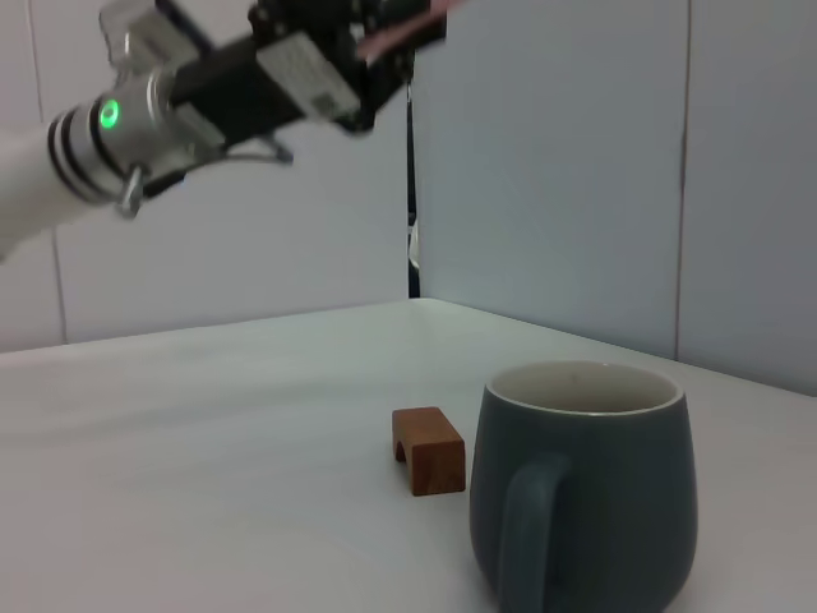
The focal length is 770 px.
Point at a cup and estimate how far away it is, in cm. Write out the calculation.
Position in the image: (587, 497)
Opposite edges: (470, 486), (696, 486)
Size in pixels = 696 - 470 = 226 px
True size ≈ 8.6 cm
Distance from the camera = focal length · true size / size in pixels = 770 · 8.6 / 226 = 29.3 cm
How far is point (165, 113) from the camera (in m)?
0.419
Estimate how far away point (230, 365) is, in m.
0.705
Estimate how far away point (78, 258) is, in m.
0.818
